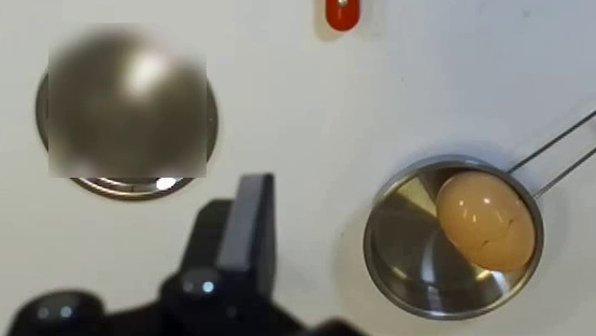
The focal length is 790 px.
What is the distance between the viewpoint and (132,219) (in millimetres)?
468

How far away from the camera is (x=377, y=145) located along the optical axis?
1.443ft

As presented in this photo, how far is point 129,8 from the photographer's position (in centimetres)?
41.9

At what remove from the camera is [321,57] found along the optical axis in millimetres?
422

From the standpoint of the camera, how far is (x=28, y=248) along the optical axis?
479mm

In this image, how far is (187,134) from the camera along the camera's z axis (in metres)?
0.444

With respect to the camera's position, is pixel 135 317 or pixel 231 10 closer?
pixel 135 317

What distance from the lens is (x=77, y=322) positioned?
105mm

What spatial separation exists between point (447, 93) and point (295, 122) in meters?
0.085

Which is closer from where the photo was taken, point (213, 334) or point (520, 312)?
point (213, 334)

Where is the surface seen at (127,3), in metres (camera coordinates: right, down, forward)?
(-0.090, -0.087, 0.418)

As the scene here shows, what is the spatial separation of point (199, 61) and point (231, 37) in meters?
0.023

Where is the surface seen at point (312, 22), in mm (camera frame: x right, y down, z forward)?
(8, -78, 415)

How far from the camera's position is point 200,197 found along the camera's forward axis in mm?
460

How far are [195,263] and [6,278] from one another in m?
0.396

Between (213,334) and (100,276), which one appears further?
(100,276)

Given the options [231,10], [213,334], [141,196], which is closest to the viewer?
[213,334]

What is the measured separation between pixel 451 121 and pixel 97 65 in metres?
0.195

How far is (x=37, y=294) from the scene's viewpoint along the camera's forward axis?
0.494 m

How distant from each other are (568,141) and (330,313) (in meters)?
0.175

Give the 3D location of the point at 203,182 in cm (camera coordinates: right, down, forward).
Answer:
(-5.3, 0.8, 45.6)

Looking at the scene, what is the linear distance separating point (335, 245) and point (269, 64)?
116 mm

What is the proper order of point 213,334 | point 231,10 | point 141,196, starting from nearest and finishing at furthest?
point 213,334, point 231,10, point 141,196
